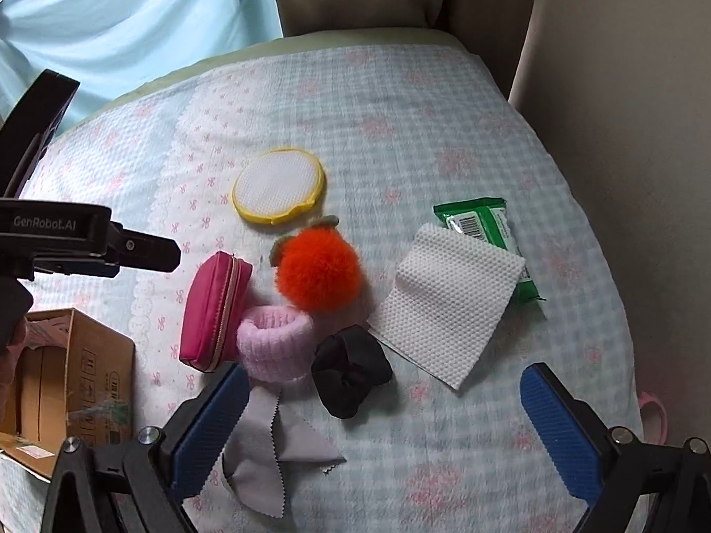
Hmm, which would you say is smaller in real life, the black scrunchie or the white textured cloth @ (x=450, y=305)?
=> black scrunchie
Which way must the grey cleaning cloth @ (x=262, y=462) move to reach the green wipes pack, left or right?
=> right
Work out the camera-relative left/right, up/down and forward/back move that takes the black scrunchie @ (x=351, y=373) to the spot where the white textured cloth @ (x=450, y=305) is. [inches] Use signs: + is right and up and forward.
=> [3.1, 1.9, 0.9]
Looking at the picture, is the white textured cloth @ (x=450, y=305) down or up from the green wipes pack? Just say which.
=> down
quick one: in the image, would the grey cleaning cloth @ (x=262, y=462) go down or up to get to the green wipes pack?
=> up
